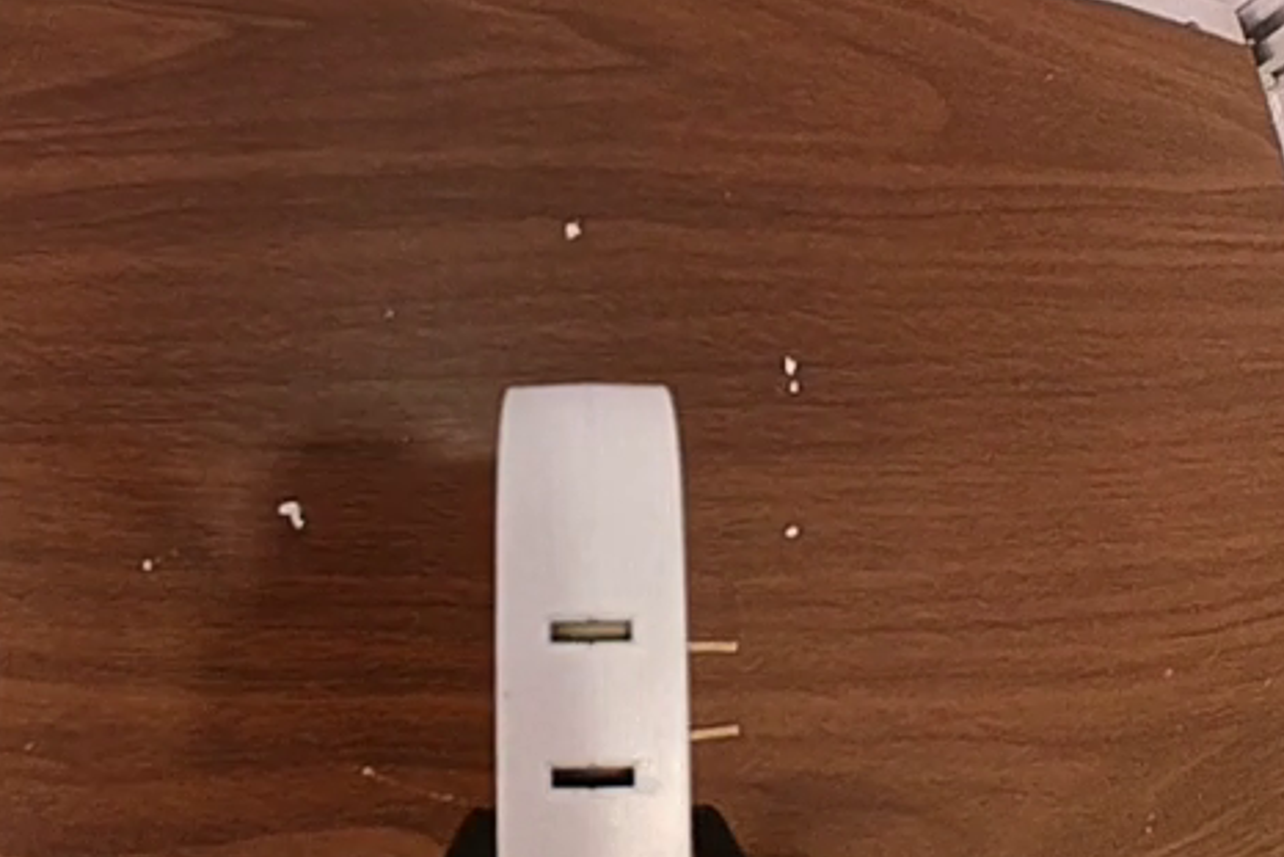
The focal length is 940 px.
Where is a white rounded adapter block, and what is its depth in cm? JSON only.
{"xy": [593, 577], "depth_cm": 8.0}
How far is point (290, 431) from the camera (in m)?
0.184
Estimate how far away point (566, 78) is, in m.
0.216
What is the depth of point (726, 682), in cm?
18.8
